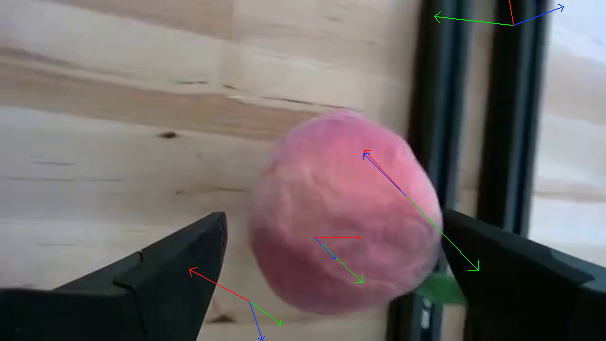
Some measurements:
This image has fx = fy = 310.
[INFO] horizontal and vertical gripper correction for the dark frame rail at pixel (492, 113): 0.103 m to the right, then 0.023 m up
